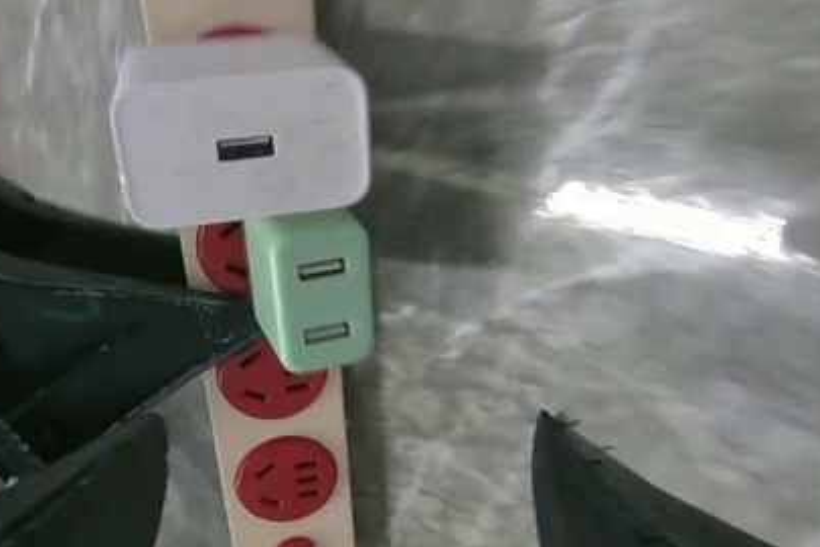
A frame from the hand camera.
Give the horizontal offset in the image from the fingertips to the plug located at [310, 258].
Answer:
left: 1.1 cm
